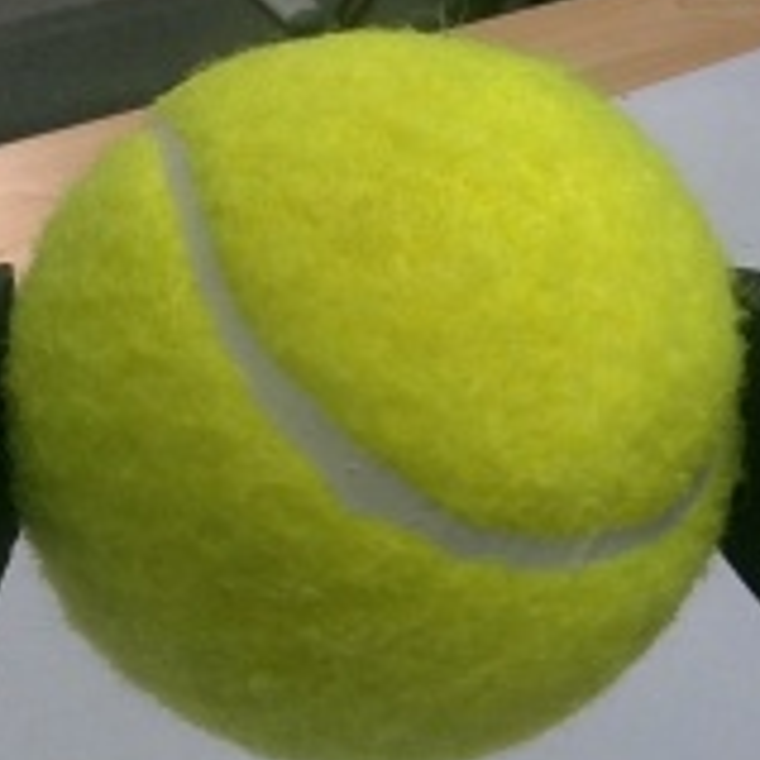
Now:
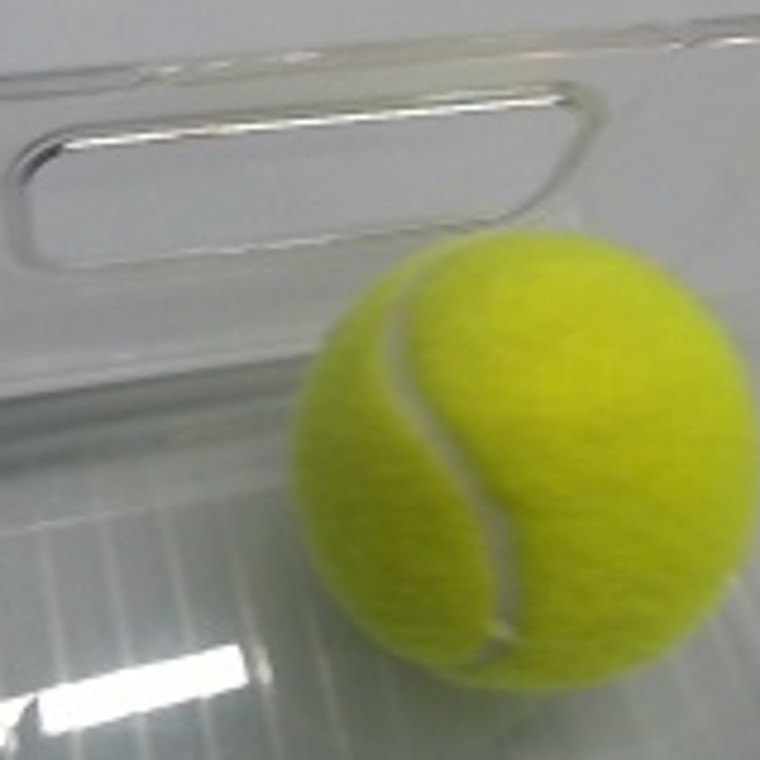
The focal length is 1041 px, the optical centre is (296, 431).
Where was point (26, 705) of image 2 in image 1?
out of view
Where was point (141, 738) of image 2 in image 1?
out of view
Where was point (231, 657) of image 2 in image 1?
out of view
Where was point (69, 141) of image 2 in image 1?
out of view
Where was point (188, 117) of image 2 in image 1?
out of view
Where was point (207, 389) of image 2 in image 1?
out of view
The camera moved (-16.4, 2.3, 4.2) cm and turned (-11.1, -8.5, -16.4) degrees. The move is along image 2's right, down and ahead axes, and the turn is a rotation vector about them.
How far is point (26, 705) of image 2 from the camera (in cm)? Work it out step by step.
In image 1: out of view, so can't triangulate
Estimated depth ≈ 16.6 cm
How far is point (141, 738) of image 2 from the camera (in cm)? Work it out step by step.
In image 1: out of view, so can't triangulate
Estimated depth ≈ 16.6 cm
